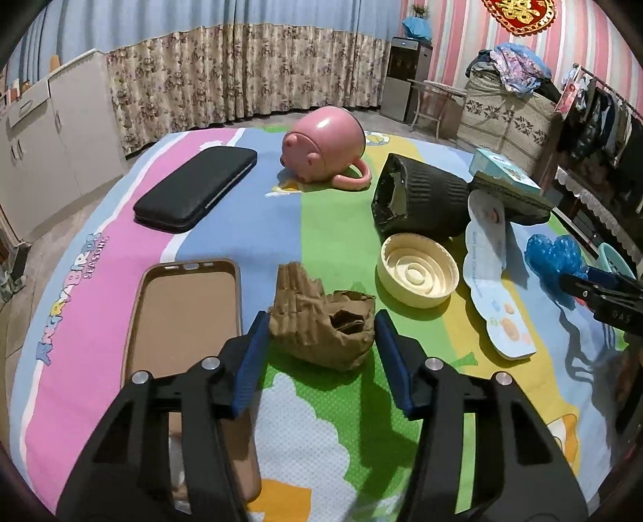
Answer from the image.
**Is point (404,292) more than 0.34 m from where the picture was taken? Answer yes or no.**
No

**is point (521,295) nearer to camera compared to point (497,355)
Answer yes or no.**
No

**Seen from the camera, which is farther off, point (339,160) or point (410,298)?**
Point (339,160) is further away.

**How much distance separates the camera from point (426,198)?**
0.164 m.

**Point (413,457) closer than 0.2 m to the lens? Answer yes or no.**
Yes

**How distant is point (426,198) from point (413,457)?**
roughly 0.165 m

